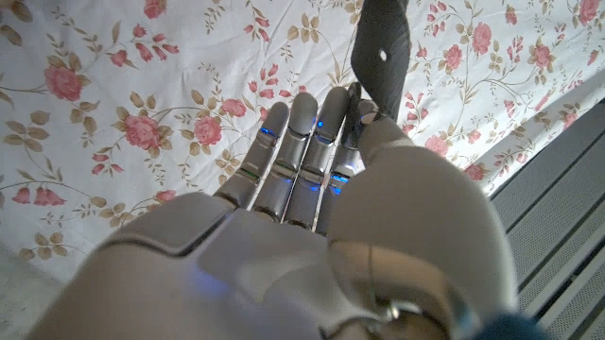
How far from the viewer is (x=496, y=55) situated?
1.774 ft

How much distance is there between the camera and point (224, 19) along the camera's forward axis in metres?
0.376

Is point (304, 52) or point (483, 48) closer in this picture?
point (304, 52)

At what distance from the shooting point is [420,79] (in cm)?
50.0

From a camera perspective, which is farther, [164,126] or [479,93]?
[479,93]

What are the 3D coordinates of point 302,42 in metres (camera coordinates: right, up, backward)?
(-0.007, 0.247, -0.418)

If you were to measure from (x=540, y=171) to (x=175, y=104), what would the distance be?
2.076 m

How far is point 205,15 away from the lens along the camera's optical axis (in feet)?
1.204

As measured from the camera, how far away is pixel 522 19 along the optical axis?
0.543 m

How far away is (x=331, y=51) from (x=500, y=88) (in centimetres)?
48.4

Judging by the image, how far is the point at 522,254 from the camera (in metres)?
1.118

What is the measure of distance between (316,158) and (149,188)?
0.407 metres

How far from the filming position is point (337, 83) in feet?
1.484

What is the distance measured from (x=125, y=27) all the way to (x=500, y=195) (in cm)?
198.9

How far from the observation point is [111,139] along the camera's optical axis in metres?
0.367

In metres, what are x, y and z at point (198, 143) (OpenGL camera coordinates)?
(-0.209, 0.061, -0.404)

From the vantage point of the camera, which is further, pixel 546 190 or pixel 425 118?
pixel 546 190

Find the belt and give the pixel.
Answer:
(382, 47)
